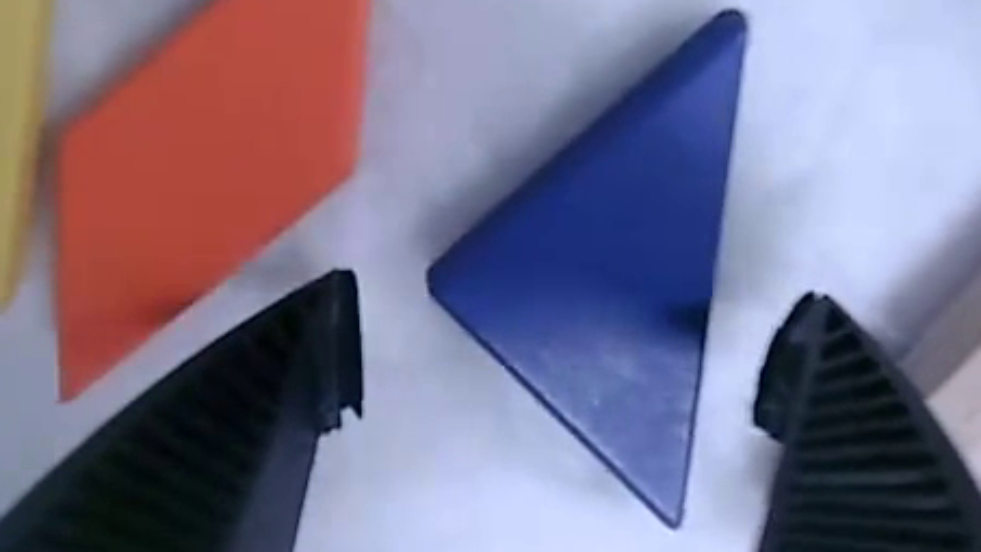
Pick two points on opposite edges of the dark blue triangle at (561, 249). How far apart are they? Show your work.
True size ≈ 3.2 cm
Opposite edges: (463, 237), (714, 270)
Size in the image = √((714 − 463)² + (270 − 237)²) = 253 px
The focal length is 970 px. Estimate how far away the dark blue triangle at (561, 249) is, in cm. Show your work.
Depth = focal length × true size / size in the image = 970 × 3.2 / 253 = 12.3 cm
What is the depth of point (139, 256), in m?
0.12
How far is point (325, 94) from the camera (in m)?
0.12
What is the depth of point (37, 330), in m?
0.13
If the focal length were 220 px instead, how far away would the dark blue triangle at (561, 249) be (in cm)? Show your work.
Depth = focal length × true size / size in the image = 220 × 3.2 / 253 = 2.8 cm
